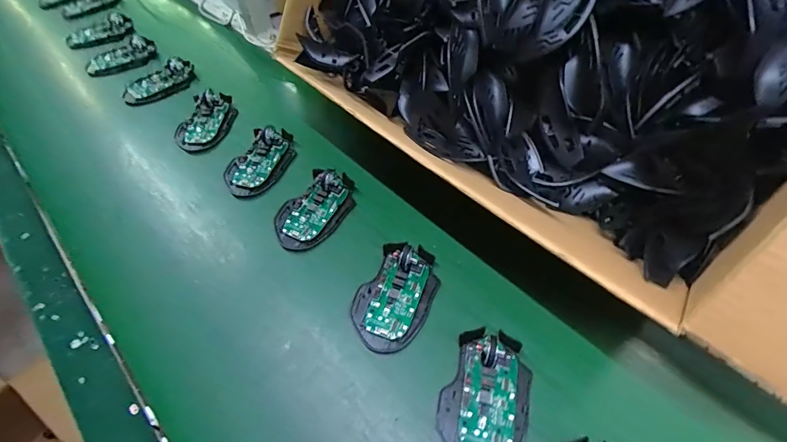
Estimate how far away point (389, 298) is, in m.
0.40
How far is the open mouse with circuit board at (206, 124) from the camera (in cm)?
58.7
